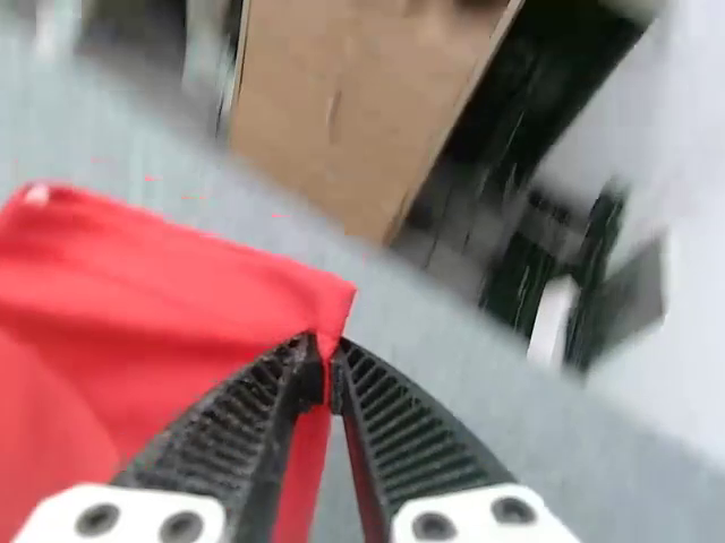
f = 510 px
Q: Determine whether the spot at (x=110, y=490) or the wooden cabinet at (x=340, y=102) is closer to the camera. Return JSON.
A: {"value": "spot at (x=110, y=490)"}
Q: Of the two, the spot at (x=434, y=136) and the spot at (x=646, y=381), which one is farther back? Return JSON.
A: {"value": "spot at (x=434, y=136)"}
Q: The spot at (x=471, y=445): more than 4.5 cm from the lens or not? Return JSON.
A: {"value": true}
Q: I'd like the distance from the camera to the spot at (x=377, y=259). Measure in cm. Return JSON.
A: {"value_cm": 47}
